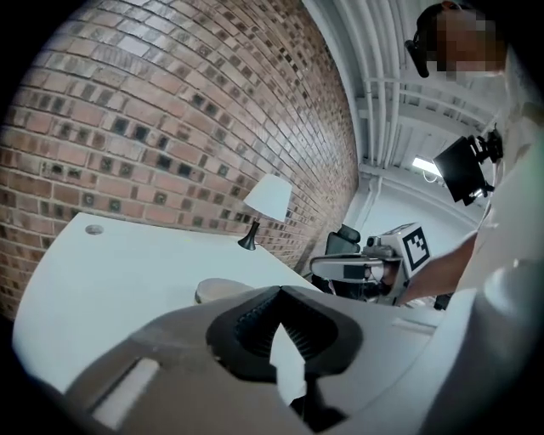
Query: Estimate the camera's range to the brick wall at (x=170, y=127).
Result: Around 29.2cm
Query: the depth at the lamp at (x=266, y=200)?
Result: Around 53.1cm
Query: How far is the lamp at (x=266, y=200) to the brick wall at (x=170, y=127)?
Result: Around 44.1cm
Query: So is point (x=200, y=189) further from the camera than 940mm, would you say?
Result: Nope
